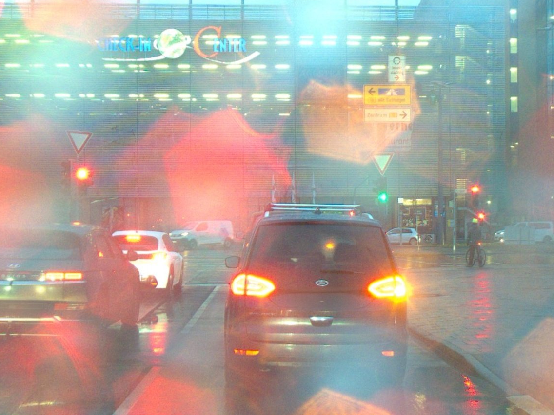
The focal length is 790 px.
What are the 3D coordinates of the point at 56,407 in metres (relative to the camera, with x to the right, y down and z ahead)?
(-2.58, 2.24, 9.36)

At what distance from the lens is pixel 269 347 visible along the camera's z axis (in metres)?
7.14

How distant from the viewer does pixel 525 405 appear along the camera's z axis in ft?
23.3

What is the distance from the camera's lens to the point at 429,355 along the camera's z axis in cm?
714

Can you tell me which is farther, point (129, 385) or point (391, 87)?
point (391, 87)

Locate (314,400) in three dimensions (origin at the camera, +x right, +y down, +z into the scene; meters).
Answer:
(0.33, 1.64, 6.98)

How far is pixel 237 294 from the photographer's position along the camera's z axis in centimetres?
719

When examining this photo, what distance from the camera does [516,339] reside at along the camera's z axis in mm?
10518

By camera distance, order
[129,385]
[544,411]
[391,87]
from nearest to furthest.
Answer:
[544,411] → [129,385] → [391,87]

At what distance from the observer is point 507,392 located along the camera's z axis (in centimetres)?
735

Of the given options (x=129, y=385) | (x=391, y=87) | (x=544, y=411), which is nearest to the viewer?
(x=544, y=411)

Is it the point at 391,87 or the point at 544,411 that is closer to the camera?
the point at 544,411

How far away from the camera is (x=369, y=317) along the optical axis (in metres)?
7.07

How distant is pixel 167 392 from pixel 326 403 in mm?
1412

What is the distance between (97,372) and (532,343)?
5500mm

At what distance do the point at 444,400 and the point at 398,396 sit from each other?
411 millimetres

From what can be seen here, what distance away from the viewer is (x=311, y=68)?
26728mm

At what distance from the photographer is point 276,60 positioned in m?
26.7

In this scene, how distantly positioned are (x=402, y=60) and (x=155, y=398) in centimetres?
2129

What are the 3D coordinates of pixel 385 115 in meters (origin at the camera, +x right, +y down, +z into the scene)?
(3.68, -2.98, 26.70)

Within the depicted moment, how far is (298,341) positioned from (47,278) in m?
3.82

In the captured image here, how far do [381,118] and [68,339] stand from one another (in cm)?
1874
